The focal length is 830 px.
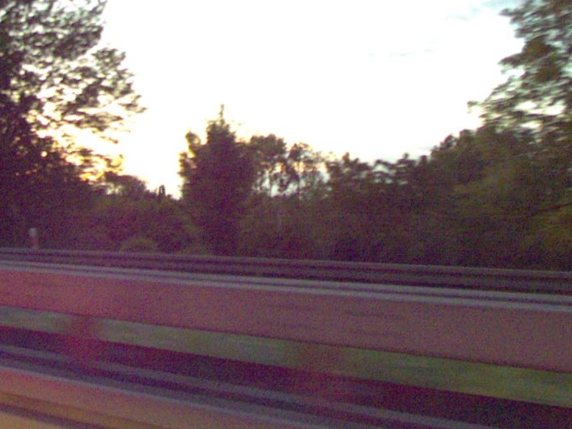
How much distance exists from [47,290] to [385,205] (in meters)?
16.6

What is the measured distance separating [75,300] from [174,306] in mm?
2357

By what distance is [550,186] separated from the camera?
29462mm

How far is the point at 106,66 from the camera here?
27.8m

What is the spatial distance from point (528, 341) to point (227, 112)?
24.8m

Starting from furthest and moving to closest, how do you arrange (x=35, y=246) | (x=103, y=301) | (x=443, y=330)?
(x=35, y=246)
(x=103, y=301)
(x=443, y=330)

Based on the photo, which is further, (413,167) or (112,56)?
(413,167)

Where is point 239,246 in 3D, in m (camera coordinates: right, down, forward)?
(-2.11, 1.39, 36.46)

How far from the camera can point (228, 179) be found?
34.7 m

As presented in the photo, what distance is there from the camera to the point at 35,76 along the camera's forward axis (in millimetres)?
26000

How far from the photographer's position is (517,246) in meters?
28.3

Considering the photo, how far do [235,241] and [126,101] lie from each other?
11.1m

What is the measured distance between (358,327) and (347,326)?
152 millimetres

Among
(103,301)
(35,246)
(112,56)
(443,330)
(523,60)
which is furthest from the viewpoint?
(523,60)

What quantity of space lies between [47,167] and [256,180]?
12.0m

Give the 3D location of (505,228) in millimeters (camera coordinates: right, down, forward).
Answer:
(7020, 424, 29394)

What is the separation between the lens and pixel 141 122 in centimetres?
2891

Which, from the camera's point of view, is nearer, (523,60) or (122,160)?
(122,160)

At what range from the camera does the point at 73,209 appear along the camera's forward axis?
29.5m

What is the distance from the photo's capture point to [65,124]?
26442 mm

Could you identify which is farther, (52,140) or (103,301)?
(52,140)

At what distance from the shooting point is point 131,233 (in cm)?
5398

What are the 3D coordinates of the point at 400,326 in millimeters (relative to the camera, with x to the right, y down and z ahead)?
(1612, 1596, 12928)
